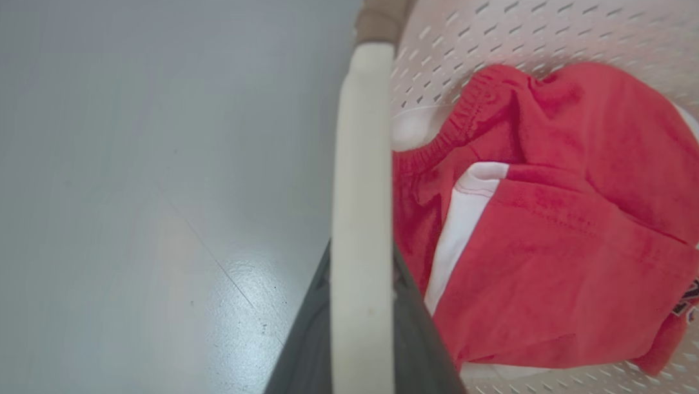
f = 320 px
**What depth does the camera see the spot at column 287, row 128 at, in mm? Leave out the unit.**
212

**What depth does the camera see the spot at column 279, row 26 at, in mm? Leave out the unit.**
209

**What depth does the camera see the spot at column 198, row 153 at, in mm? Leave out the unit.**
209

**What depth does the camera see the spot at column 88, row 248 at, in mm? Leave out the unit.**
206

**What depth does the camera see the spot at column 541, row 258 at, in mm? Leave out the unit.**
146

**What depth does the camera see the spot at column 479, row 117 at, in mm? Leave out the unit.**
163

